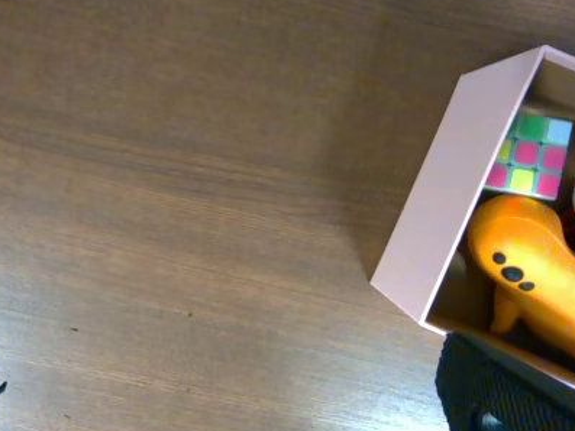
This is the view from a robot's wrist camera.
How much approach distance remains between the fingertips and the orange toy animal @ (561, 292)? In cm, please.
19.0 cm

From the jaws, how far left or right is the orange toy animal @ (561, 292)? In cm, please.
23.6 cm right

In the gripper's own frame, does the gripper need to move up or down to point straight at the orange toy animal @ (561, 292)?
down

